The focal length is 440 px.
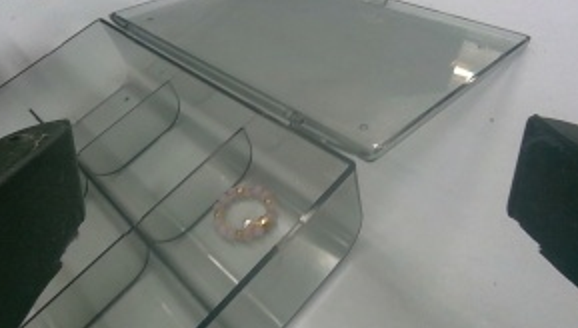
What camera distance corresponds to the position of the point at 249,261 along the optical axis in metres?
0.173

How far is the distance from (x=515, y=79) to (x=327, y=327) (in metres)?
0.139

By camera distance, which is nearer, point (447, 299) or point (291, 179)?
point (447, 299)

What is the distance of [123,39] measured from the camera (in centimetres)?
22.3

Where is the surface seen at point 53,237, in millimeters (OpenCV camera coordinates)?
(-39, 12, 70)

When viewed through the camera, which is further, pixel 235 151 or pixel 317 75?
pixel 317 75

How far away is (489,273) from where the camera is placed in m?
0.154

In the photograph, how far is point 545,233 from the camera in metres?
0.080

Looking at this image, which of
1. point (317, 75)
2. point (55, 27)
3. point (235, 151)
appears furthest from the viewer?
point (55, 27)

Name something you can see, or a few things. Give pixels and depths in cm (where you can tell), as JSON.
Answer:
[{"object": "clear smoky plastic box", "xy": [141, 197]}, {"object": "small beaded ring", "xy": [245, 215]}, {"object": "white table", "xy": [541, 17], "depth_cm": 22.1}]

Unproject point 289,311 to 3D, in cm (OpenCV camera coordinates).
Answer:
(0.0, 5.0, 15.1)

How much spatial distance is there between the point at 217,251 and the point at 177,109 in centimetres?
8.6

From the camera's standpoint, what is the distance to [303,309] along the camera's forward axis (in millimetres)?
159

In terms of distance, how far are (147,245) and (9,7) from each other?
0.329 meters

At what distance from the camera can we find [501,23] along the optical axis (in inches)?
8.84

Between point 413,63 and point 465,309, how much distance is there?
12.2cm

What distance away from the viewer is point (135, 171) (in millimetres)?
216

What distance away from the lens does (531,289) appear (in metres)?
0.148
